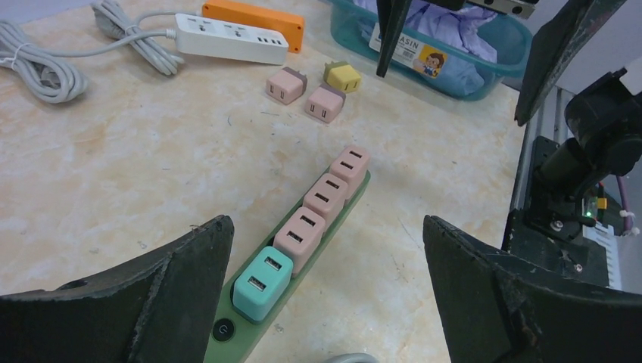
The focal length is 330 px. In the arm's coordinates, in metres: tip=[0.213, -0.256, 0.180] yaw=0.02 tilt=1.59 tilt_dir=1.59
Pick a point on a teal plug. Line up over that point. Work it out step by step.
Teal plug: pixel (261, 283)
Where the gripper would land: (299, 334)
Gap right in the image ≈ -0.032 m
Gap up in the image ≈ 0.010 m
Image right, in the arm's axes = (cos(yaw), sin(yaw)) = (cos(0.02), sin(0.02)) = (1.000, 0.020)
Image up, in the arm's axes = (-sin(yaw), cos(yaw)) = (-0.020, 1.000)
Move = gap right × image right + gap up × image up = -0.032 × (1.000, 0.020) + 0.010 × (-0.020, 1.000) = (-0.032, 0.009) m
Goal = tip + move = (0.213, -0.256) + (-0.032, 0.009) = (0.181, -0.247) m
Distance to move = √((-0.032)² + 0.009²) = 0.033 m
Lined up to begin with (within 0.02 m)? 0.033 ≥ 0.02, so no
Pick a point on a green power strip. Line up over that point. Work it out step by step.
Green power strip: pixel (237, 333)
Where the gripper would land: (299, 334)
Gap right in the image ≈ -0.047 m
Gap up in the image ≈ -0.010 m
Image right, in the arm's axes = (cos(yaw), sin(yaw)) = (cos(0.02), sin(0.02)) = (1.000, 0.020)
Image up, in the arm's axes = (-sin(yaw), cos(yaw)) = (-0.020, 1.000)
Move = gap right × image right + gap up × image up = -0.047 × (1.000, 0.020) + (-0.010) × (-0.020, 1.000) = (-0.047, -0.011) m
Goal = tip + move = (0.213, -0.256) + (-0.047, -0.011) = (0.166, -0.267) m
Distance to move = √((-0.047)² + (-0.011)²) = 0.048 m
Lined up to begin with (within 0.02 m)? 0.048 ≥ 0.02, so no
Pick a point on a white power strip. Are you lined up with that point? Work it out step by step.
White power strip: pixel (208, 37)
Where the gripper would land: (299, 334)
Gap right in the image ≈ -0.146 m
Gap up in the image ≈ 0.352 m
Image right, in the arm's axes = (cos(yaw), sin(yaw)) = (cos(0.02), sin(0.02)) = (1.000, 0.020)
Image up, in the arm's axes = (-sin(yaw), cos(yaw)) = (-0.020, 1.000)
Move = gap right × image right + gap up × image up = -0.146 × (1.000, 0.020) + 0.352 × (-0.020, 1.000) = (-0.153, 0.349) m
Goal = tip + move = (0.213, -0.256) + (-0.153, 0.349) = (0.060, 0.093) m
Distance to move = √((-0.153)² + 0.349²) = 0.381 m
Lined up (within 0.02 m)? 0.381 ≥ 0.02, so no
